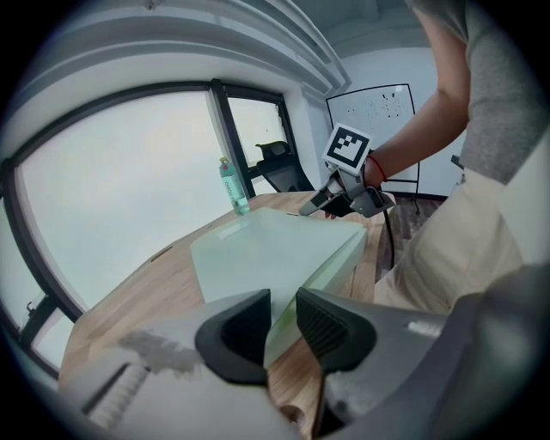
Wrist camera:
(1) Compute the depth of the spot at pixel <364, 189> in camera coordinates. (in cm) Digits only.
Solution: 18.5
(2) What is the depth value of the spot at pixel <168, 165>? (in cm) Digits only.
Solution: 66.8
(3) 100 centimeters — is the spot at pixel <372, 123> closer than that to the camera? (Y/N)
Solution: N.
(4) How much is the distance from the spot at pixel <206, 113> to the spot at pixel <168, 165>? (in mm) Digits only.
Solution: 531
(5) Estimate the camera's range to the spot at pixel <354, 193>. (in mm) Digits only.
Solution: 192
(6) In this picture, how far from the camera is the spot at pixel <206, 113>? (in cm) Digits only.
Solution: 77.9
